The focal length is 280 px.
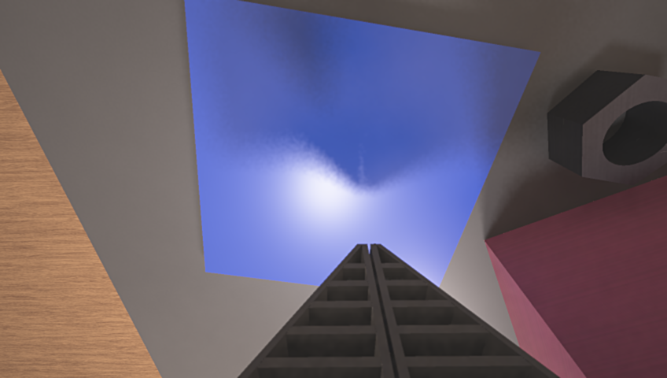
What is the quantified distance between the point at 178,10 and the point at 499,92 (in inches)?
4.21

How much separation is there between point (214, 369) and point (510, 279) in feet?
0.574

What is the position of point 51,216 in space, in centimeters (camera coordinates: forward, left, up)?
(121.1, 121.0, -12.0)

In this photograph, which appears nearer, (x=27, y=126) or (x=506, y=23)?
(x=506, y=23)

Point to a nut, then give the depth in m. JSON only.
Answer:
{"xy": [595, 115], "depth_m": 0.085}

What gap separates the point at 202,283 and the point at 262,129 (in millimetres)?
90

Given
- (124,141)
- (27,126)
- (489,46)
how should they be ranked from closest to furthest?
(489,46) < (124,141) < (27,126)

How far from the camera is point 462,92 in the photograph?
0.308 ft

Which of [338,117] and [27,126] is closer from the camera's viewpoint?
[338,117]

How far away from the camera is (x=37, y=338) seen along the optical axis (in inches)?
62.37

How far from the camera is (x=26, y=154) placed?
1.083 metres

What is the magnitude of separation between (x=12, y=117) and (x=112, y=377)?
5.279 ft

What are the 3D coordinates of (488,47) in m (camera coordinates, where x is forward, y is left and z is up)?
(0.088, -0.048, 0.044)

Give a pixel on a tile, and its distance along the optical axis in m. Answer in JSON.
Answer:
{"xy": [339, 137], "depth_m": 0.102}

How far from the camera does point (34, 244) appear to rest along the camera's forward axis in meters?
1.281

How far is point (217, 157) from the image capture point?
0.106 metres

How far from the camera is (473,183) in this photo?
109 mm

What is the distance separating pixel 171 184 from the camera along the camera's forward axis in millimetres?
117

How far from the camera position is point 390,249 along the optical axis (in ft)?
0.407
